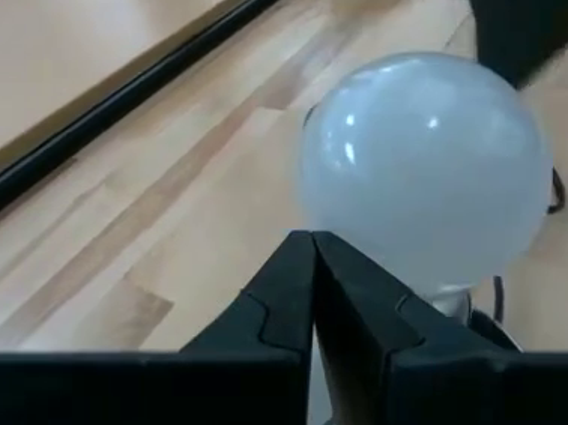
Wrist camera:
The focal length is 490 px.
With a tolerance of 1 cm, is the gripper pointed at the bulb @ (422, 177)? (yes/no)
No.
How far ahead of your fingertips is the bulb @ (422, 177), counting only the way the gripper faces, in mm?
7 mm ahead.
